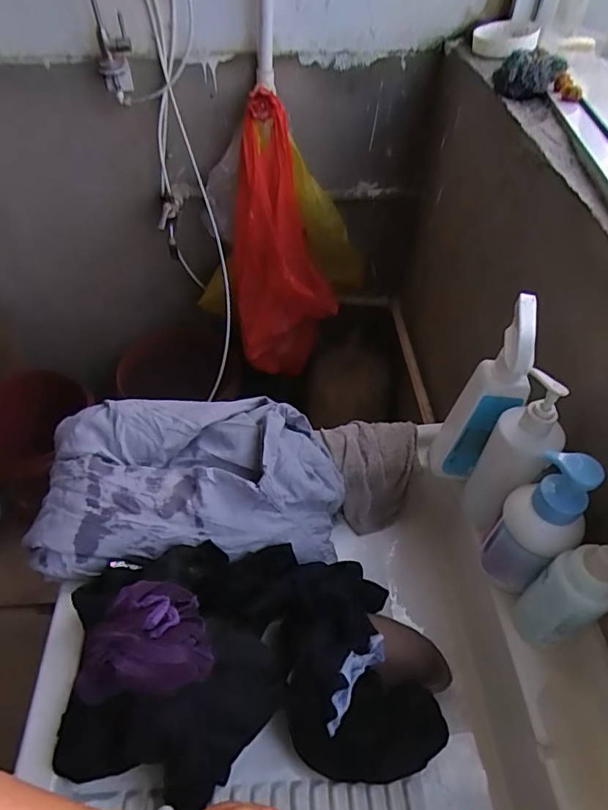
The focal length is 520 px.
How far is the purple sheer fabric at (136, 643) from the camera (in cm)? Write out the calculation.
Opposite edges: (80, 658), (214, 658)
Real size ≈ 12.2 cm
Size in the image = 214 - 80 = 134 px
Distance from the camera = focal length * real size / size in the image = 520 * 12.2 / 134 = 47.3 cm
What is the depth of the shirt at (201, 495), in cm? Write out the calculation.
Opposite edges: (34, 519), (344, 497)
Real size ≈ 37.8 cm
Size in the image = sqrt((344 - 34)^2 + (519 - 497)^2) = 311 px
Distance from the camera = focal length * real size / size in the image = 520 * 37.8 / 311 = 63.2 cm
